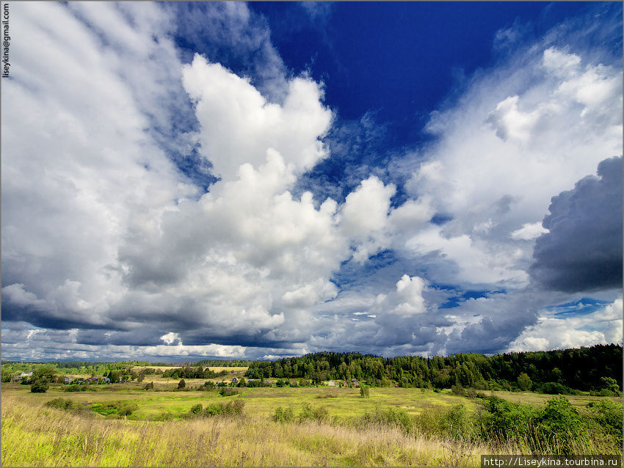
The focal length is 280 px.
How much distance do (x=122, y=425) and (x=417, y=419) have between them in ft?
114

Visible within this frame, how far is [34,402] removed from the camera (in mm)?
22578

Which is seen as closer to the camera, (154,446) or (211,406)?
(154,446)

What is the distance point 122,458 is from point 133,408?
87.2 metres

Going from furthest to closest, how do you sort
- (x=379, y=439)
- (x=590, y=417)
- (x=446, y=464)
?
(x=590, y=417) → (x=379, y=439) → (x=446, y=464)

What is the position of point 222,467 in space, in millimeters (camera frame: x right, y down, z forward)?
(-3198, 8383, 9891)

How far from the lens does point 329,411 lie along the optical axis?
76250mm

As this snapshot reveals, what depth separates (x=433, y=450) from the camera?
12055 millimetres

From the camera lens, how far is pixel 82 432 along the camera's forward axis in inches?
518

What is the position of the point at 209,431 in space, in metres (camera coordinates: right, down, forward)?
(-5.07, 9.79, 13.66)

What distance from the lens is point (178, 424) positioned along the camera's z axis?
52.9 ft

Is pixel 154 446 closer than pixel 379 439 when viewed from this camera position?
Yes

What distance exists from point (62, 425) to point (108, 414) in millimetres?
55381

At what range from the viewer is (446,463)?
10.9 metres

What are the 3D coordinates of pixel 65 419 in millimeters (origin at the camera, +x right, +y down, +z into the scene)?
(-13859, 10472, 15523)

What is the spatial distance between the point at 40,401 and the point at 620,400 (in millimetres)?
51025

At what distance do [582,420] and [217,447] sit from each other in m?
24.8

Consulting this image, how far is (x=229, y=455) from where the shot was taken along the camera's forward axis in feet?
34.1

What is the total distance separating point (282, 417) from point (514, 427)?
30.4 meters

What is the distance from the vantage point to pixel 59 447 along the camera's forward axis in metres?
11.2

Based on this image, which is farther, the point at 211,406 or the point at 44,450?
the point at 211,406

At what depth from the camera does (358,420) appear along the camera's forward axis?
32.2 metres

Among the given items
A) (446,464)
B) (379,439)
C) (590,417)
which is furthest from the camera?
(590,417)
